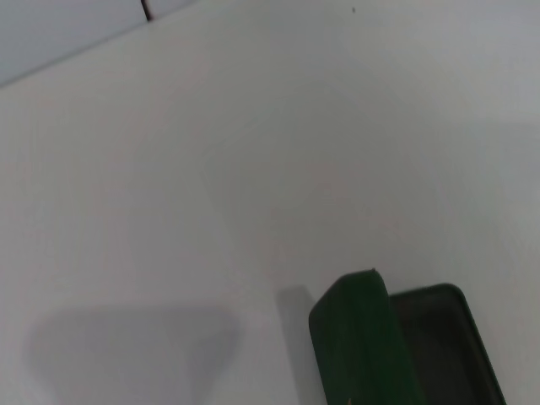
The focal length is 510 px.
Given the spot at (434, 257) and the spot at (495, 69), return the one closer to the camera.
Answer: the spot at (434, 257)
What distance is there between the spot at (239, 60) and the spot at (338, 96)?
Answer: 0.076 m
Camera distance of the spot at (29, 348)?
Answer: 0.287 m
